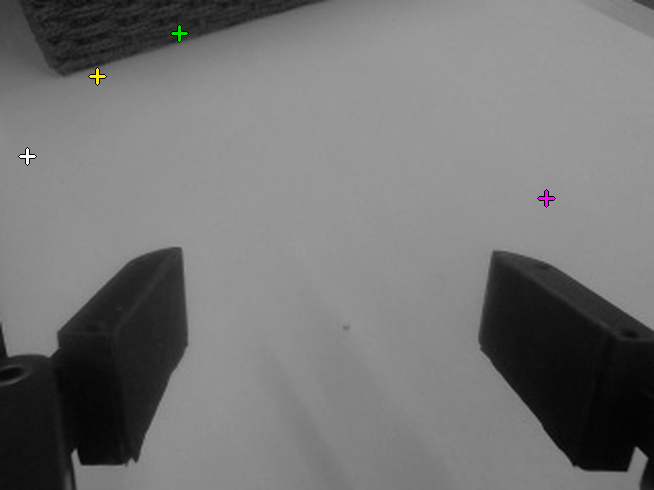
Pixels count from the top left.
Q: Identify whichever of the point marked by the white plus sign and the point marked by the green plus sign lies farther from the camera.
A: Checking the point marked by the white plus sign against the point marked by the green plus sign, the farther from the camera turns out to be the point marked by the green plus sign.
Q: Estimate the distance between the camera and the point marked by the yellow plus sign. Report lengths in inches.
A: Looking through the camera, the point marked by the yellow plus sign is about 12.1 inches away.
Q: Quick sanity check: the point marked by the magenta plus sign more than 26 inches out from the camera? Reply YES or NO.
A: NO
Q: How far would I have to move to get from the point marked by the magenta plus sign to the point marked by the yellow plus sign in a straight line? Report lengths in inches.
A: The actual distance between the point marked by the magenta plus sign and the point marked by the yellow plus sign is close to 12.2 inches.
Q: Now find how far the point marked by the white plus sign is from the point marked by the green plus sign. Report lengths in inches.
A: The segment joining the point marked by the green plus sign and the point marked by the white plus sign has a length of 5.9 inches.
